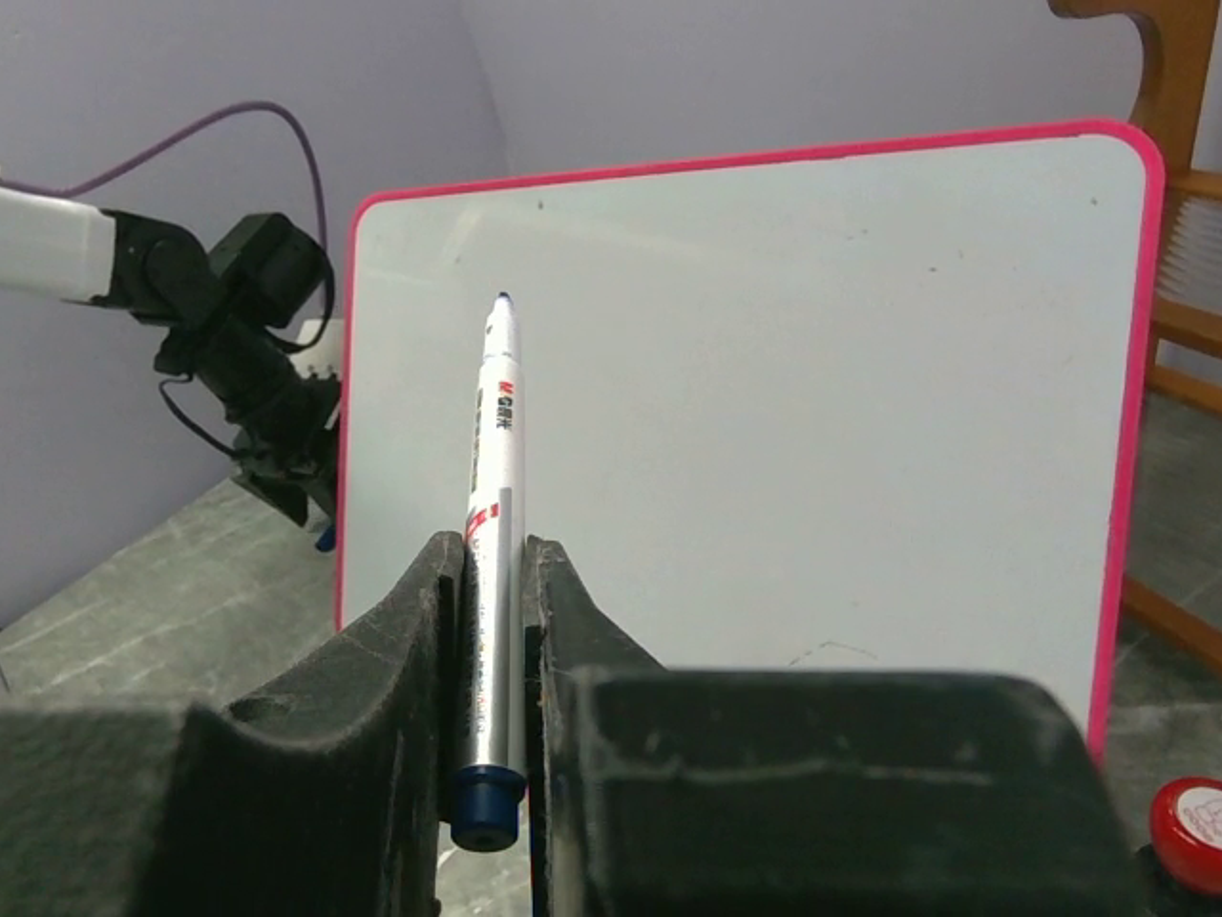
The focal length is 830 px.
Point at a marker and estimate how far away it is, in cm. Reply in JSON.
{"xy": [487, 778], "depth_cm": 10.2}
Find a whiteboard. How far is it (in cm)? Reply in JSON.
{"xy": [837, 325], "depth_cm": 37.2}
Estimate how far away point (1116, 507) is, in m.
0.320
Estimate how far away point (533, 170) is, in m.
0.963
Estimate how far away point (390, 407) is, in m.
0.515
